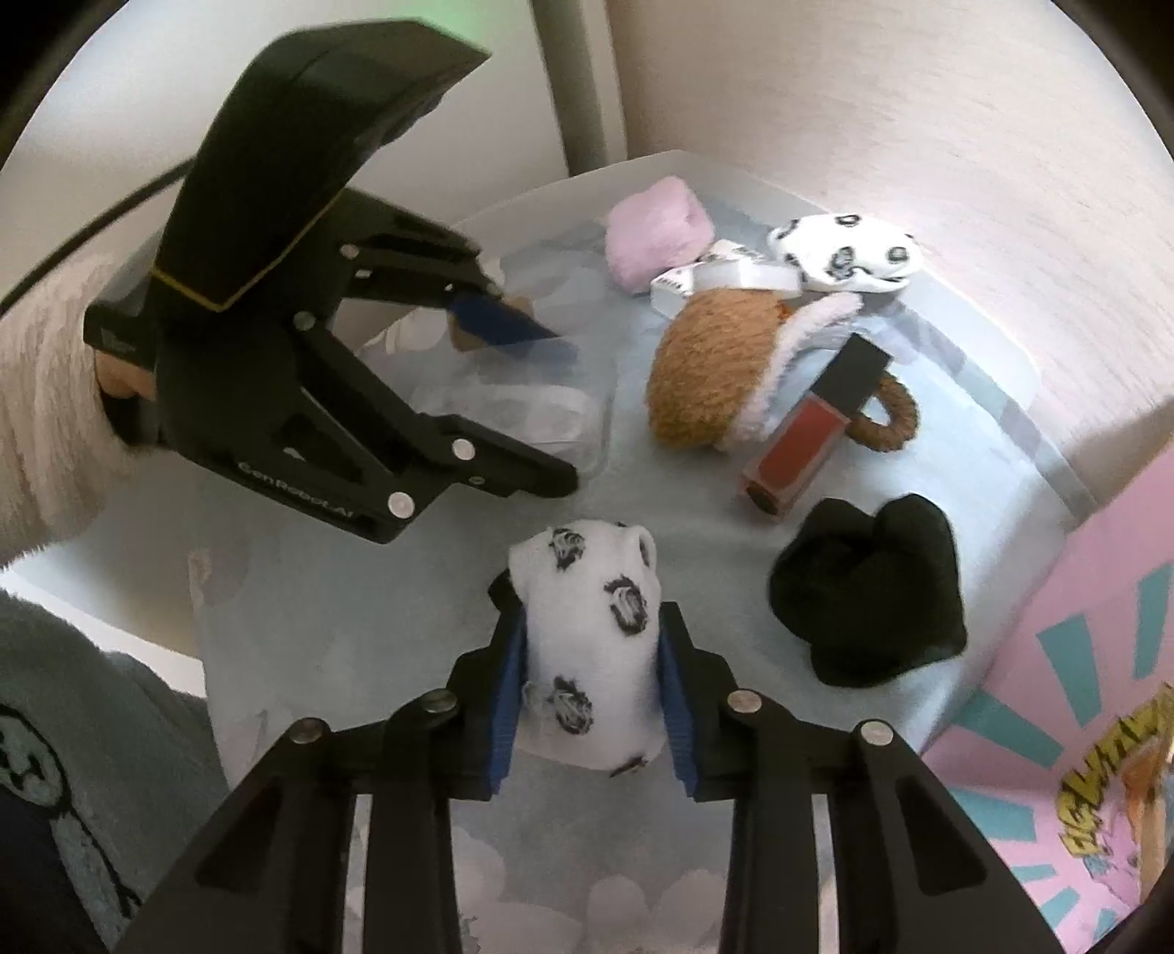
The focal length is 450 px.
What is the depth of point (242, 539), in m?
0.155
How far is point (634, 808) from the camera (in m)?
0.103
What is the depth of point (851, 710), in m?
0.111
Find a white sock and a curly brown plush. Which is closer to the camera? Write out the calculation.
White sock: pixel (585, 577), depth ≈ 10.7 cm
Curly brown plush: pixel (890, 435), depth ≈ 14.4 cm
Compare the depths: 10.7 < 14.4
Closer: white sock
